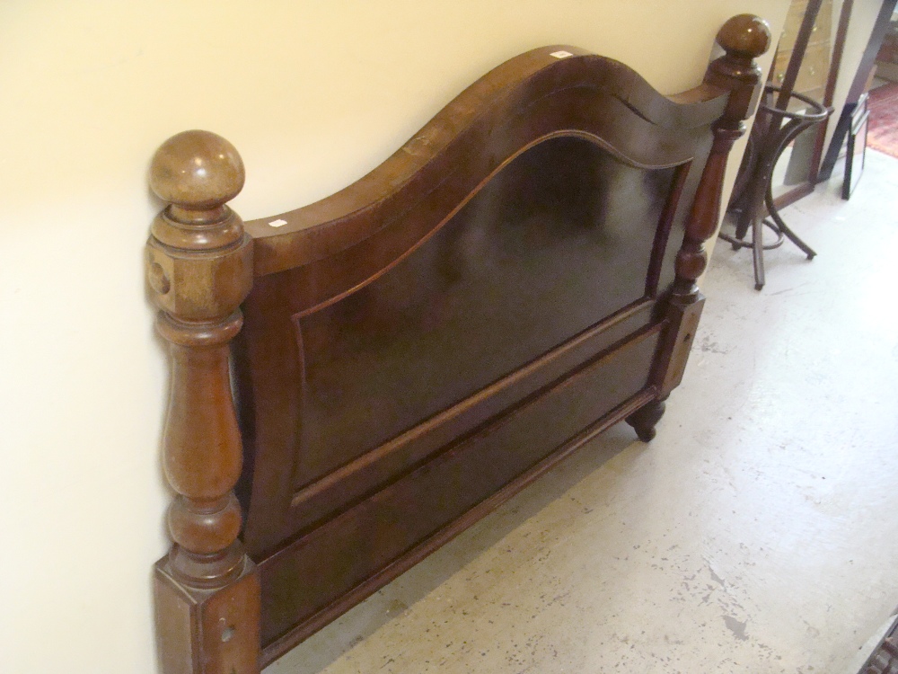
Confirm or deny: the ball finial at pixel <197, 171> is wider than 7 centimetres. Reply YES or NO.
YES
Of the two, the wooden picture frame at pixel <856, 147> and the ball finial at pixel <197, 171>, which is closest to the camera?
the ball finial
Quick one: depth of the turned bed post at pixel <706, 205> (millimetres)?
about 2789 millimetres
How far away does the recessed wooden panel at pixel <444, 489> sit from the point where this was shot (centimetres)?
about 245.6 centimetres
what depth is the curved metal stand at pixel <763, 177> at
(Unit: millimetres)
about 4015 millimetres
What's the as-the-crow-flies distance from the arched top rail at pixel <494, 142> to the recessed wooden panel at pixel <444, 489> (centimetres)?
about 66.4 centimetres
